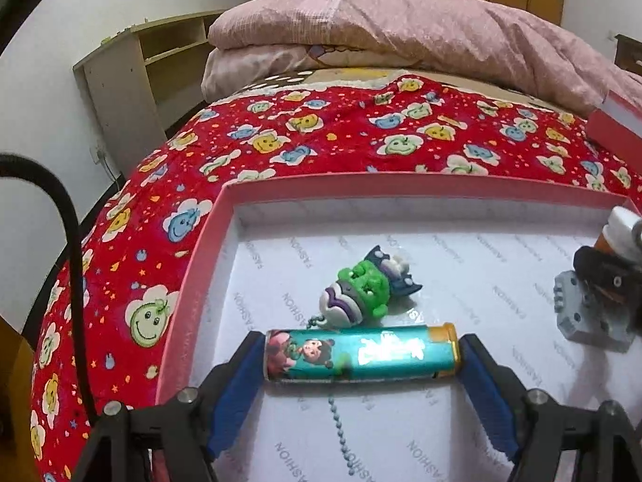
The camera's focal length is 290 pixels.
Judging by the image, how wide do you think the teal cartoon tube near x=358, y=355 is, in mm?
21 mm.
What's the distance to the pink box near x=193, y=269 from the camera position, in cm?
11.1 cm.
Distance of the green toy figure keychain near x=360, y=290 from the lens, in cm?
11.6 cm.
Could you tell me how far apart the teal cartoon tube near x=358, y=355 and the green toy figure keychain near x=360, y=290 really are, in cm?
2.6 cm.
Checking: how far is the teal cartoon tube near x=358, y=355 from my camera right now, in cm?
10.5 cm.
